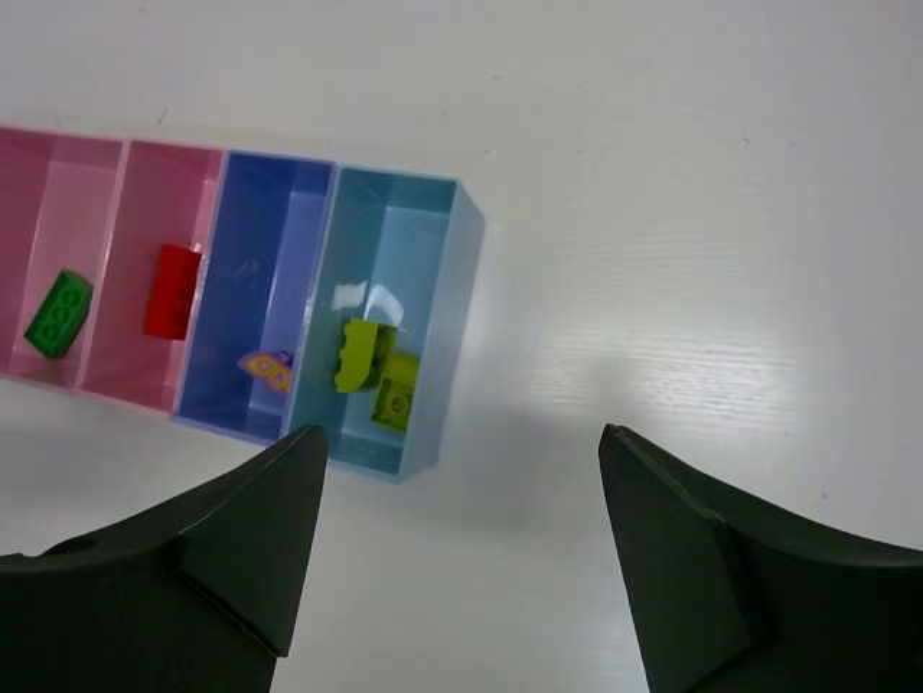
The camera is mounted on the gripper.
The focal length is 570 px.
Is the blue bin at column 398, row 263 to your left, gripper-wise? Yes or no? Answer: Yes
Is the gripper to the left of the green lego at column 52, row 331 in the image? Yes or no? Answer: No
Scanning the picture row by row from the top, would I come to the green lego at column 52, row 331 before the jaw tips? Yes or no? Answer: Yes
